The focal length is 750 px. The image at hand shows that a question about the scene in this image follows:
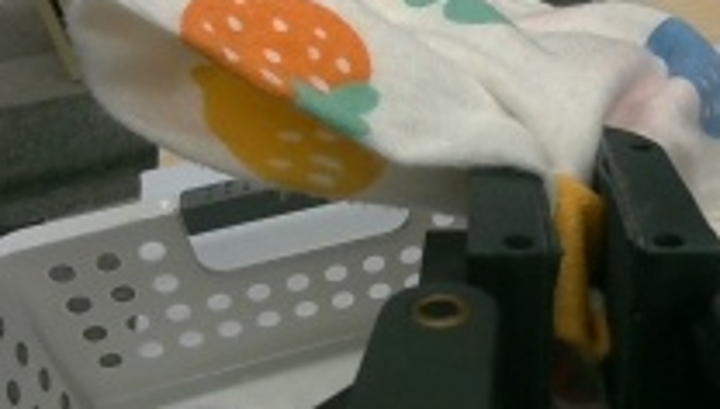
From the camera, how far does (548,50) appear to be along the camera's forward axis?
4.90 inches

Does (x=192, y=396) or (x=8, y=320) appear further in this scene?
(x=192, y=396)

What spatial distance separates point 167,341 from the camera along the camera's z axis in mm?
308

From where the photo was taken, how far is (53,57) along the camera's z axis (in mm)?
1899

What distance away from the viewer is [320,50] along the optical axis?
0.10 m

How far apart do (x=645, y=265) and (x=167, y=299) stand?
245 millimetres

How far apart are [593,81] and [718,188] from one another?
1.28 inches

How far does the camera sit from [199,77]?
0.11 meters

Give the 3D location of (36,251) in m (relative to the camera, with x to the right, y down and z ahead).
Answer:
(-0.105, 0.014, 0.274)

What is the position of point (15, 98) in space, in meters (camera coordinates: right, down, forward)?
(-0.739, -0.237, 1.786)

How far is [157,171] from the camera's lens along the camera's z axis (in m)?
0.43

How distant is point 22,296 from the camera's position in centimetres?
28.2

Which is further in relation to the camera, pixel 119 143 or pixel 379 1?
pixel 119 143

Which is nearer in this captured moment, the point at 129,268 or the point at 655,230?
the point at 655,230

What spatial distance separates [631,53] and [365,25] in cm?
5.2

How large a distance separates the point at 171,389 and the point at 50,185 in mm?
1339

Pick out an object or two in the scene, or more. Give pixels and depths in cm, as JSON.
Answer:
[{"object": "cloth", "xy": [424, 77], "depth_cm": 10.5}, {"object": "basket", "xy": [77, 331], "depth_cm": 29.7}]

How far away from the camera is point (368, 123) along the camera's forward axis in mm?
98
